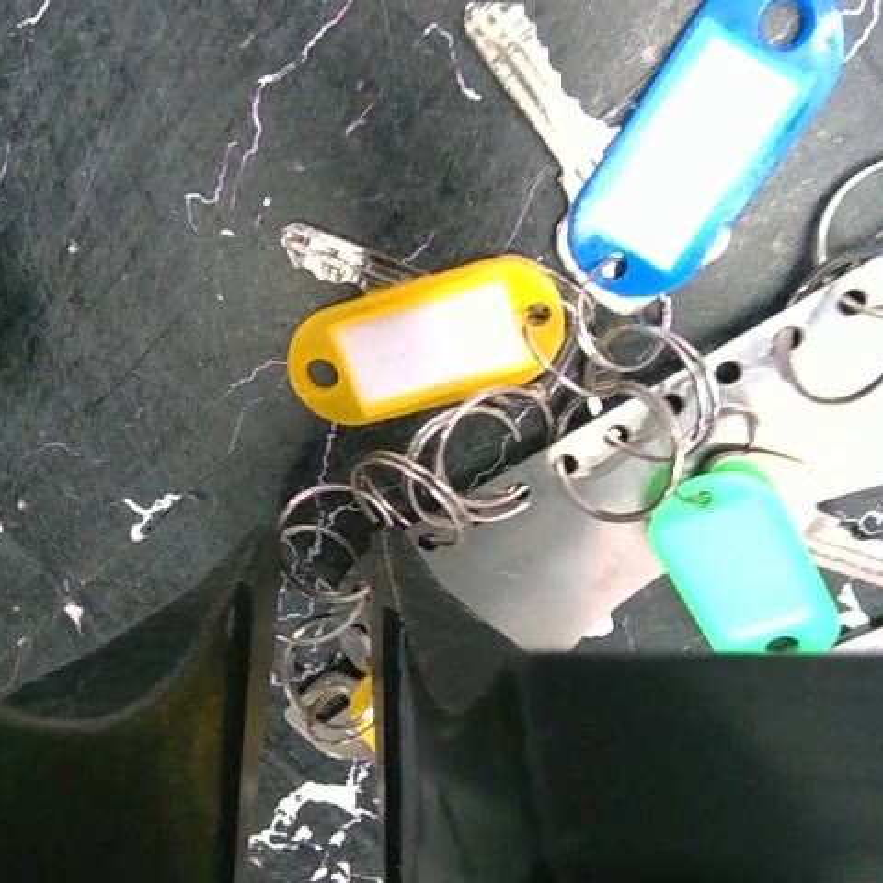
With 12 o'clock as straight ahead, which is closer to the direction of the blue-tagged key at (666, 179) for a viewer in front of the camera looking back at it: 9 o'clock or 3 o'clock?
9 o'clock
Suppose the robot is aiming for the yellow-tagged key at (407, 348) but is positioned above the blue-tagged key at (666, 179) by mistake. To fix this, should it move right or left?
left
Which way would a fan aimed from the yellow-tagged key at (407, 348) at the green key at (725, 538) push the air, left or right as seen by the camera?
right
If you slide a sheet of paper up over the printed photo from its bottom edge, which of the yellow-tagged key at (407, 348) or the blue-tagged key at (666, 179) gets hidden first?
the yellow-tagged key
